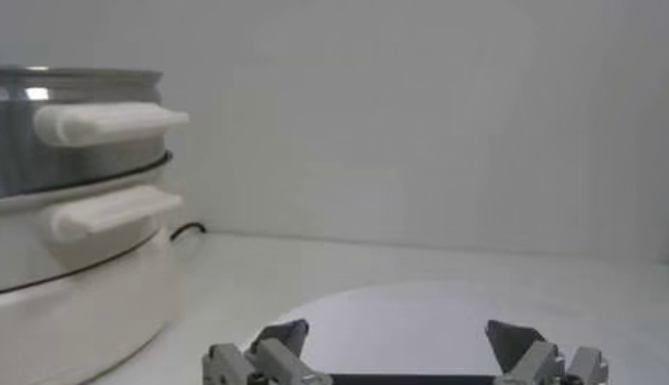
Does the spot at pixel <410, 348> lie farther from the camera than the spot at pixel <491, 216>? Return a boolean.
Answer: false
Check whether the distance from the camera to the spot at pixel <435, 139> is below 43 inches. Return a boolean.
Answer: true
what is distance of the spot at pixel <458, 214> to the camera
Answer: 23.3 inches
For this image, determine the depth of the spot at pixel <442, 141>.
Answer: 22.7 inches
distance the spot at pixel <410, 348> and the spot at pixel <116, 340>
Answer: 8.9 inches
